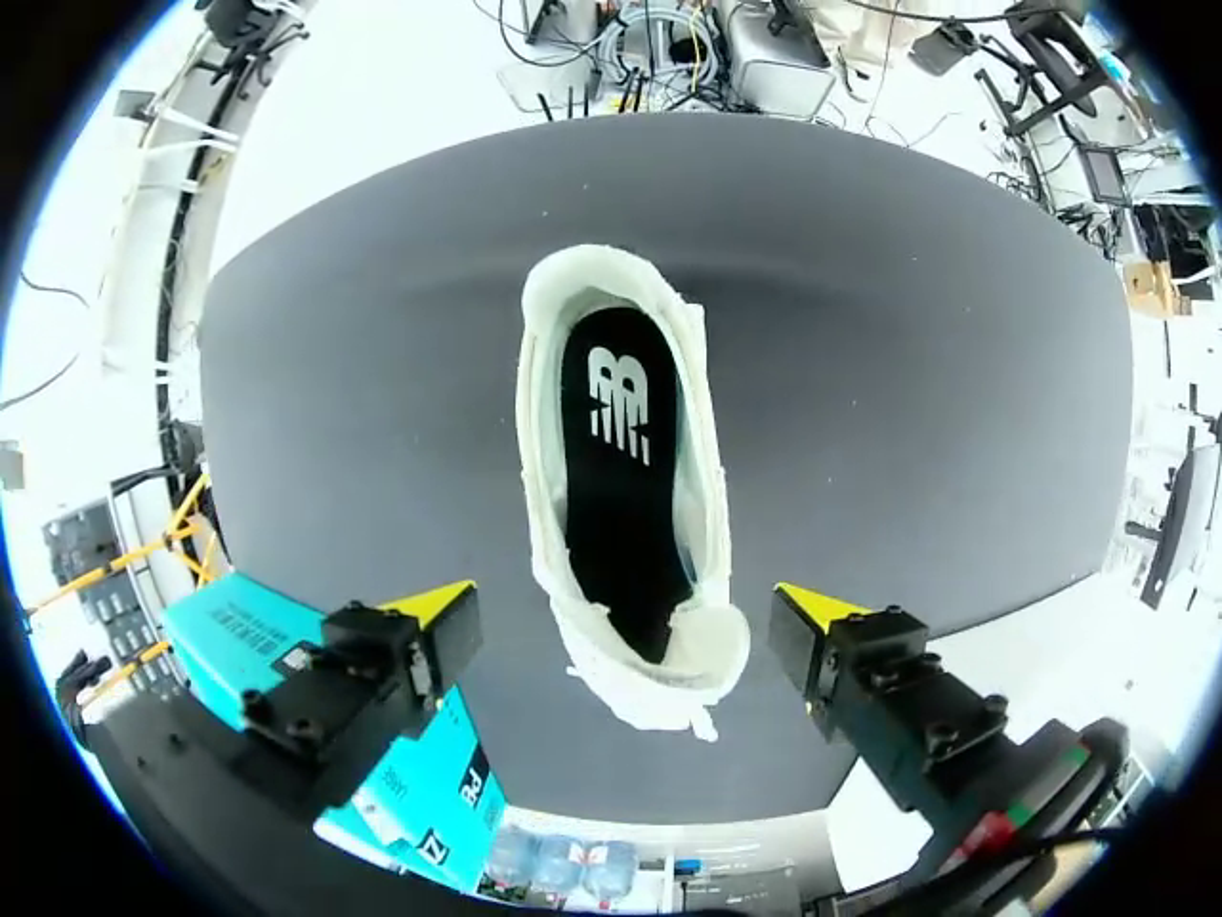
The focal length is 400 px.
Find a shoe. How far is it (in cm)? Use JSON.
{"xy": [617, 434], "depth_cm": 20.0}
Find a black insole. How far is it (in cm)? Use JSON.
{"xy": [617, 367], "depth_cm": 19.3}
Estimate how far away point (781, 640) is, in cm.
9.9
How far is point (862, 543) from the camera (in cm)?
24.0
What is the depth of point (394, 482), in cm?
26.7
